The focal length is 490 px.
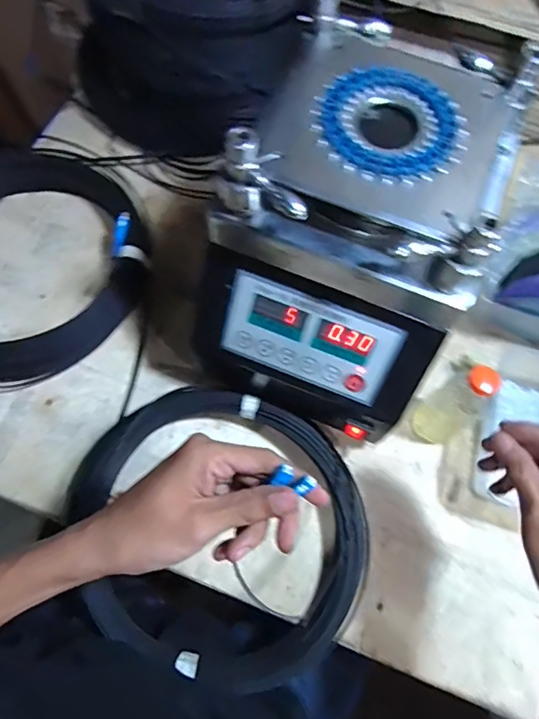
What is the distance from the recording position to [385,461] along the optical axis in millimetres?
556

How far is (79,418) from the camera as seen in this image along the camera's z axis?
55.8cm

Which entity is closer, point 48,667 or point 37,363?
point 48,667

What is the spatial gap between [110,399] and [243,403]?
162 millimetres

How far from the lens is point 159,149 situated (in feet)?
2.256

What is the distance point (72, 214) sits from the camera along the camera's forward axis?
2.201 feet

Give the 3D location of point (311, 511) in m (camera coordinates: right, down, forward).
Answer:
(0.045, 0.163, 0.528)

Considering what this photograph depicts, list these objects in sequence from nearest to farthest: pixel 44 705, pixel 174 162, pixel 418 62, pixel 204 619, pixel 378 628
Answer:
pixel 44 705 → pixel 418 62 → pixel 378 628 → pixel 204 619 → pixel 174 162

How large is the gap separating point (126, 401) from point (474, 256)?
401 millimetres

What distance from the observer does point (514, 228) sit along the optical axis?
567 mm

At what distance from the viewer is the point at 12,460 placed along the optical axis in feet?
1.754

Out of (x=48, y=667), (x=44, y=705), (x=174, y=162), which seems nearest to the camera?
(x=44, y=705)

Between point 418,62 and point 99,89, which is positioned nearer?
point 418,62

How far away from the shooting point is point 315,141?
1.211 feet

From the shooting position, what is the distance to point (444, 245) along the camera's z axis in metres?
0.339

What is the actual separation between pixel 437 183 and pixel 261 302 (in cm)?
17.2

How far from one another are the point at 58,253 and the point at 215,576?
1.456ft

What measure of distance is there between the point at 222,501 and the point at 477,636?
36.7cm

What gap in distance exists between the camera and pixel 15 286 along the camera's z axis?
612mm

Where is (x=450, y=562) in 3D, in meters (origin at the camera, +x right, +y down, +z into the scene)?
(0.191, 0.213, 0.518)

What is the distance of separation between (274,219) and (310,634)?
37.9cm

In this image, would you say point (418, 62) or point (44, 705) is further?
point (418, 62)

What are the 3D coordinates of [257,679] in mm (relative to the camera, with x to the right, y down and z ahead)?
(-11, 297, 457)
